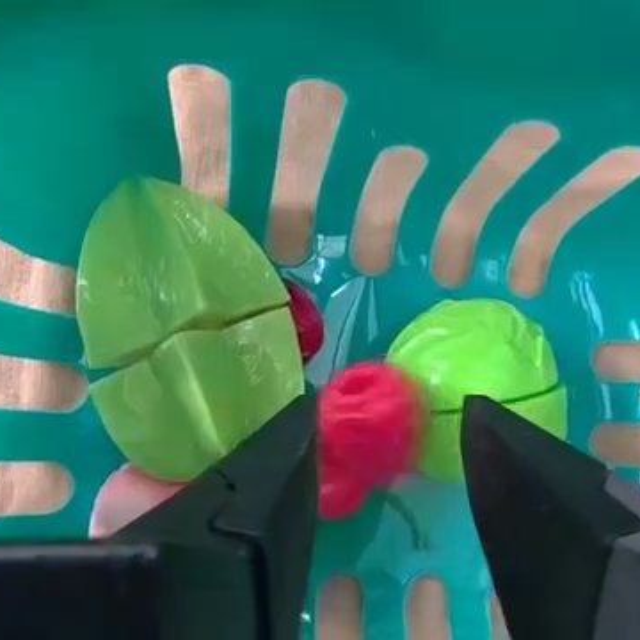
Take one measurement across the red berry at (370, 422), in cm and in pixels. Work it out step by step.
True size: about 3.0 cm
Edges: (370, 361), (372, 489)
Apparent size = sqrt((372 - 370)^2 + (489 - 361)^2) = 128 px
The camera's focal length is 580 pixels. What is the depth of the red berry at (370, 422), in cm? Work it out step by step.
Depth = focal length * true size / apparent size = 580 * 3.0 / 128 = 13.6 cm
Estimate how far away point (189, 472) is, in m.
0.131
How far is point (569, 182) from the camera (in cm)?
15.4
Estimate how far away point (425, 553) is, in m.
0.167
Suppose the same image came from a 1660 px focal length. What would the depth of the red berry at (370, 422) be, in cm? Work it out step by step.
Depth = focal length * true size / apparent size = 1660 * 3.0 / 128 = 38.9 cm
